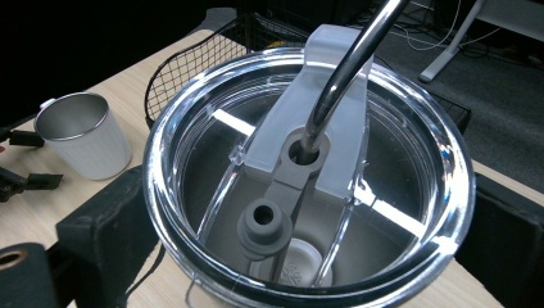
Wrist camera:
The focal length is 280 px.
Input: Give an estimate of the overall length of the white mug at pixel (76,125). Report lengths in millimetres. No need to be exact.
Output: 122
